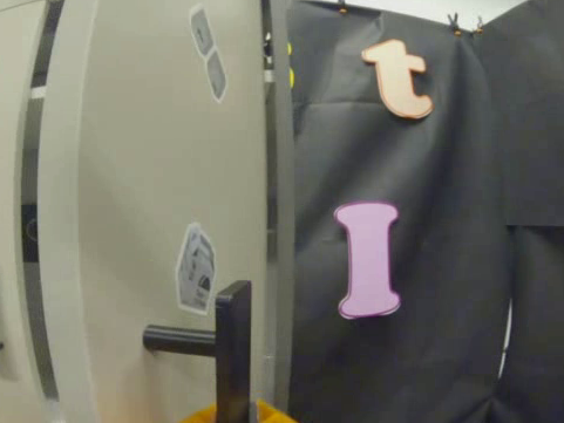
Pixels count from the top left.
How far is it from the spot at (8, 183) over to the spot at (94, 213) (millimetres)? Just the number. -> 301
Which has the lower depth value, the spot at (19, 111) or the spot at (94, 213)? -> spot at (94, 213)
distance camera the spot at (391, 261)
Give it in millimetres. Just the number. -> 938
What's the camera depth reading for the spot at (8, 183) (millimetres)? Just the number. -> 309
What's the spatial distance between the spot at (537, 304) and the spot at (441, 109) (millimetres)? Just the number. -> 663
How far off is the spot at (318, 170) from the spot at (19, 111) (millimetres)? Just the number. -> 719
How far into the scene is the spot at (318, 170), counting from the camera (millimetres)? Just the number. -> 937
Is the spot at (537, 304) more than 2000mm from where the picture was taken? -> no
